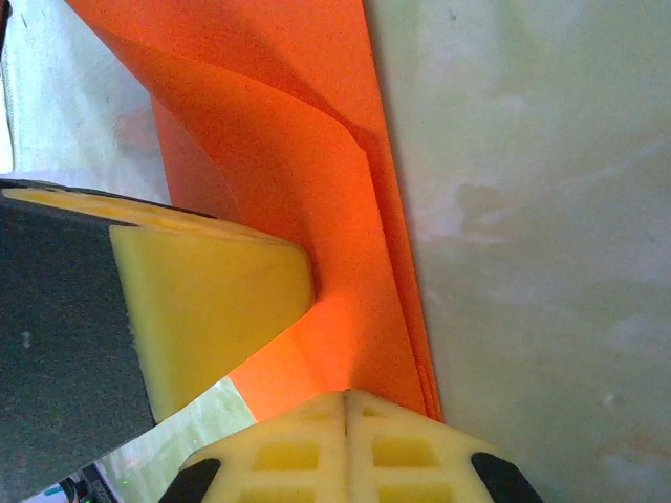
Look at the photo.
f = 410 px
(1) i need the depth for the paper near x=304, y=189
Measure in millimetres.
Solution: approx. 87 millimetres
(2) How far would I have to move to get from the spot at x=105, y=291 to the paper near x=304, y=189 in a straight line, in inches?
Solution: approx. 1.7 inches
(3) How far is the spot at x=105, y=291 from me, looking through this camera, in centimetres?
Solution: approx. 6.8 centimetres
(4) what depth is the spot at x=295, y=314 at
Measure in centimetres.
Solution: approx. 8.8 centimetres
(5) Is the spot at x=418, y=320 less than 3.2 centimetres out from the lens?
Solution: no
